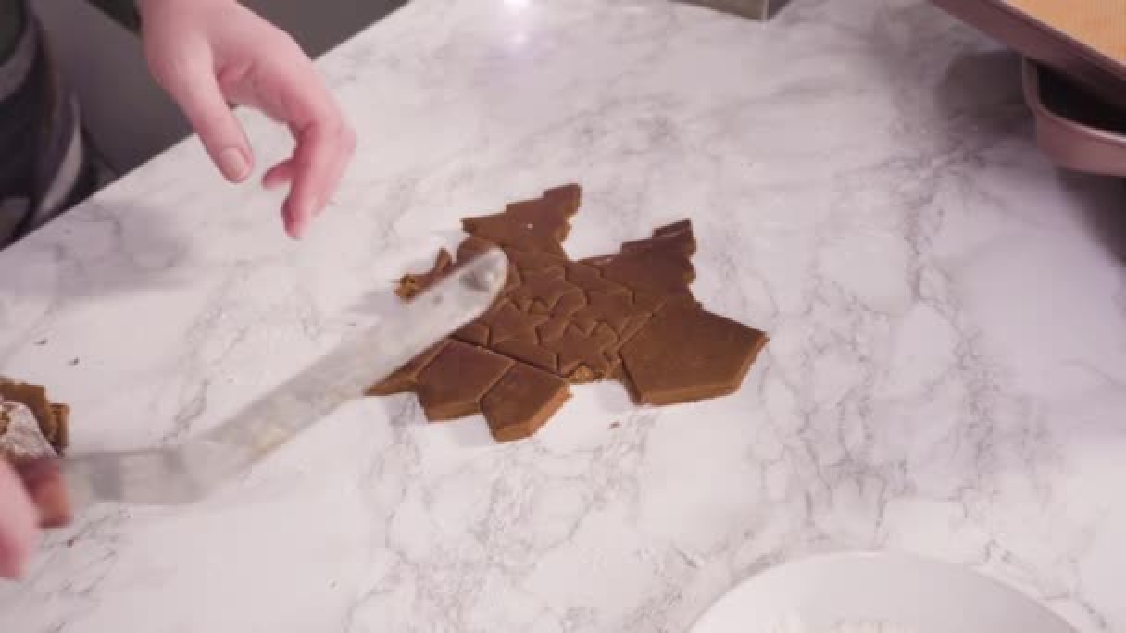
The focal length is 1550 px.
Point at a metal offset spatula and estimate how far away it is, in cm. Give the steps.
Pixel: (289, 400)
Edges: (75, 504), (504, 278)
Size in the image = √((504 - 75)² + (504 - 278)²) = 485 px
Real size ≈ 20.0 cm
Distance = focal length × real size / size in the image = 1550 × 20.0 / 485 = 63.9 cm
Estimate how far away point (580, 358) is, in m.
0.716
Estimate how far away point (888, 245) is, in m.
0.768
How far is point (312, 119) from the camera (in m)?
0.735
